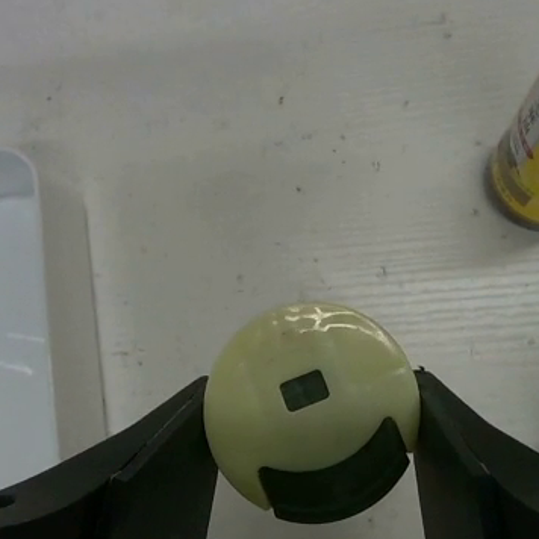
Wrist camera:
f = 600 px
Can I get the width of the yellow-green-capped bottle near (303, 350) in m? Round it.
0.04 m.
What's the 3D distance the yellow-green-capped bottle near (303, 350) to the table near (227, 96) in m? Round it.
0.17 m.
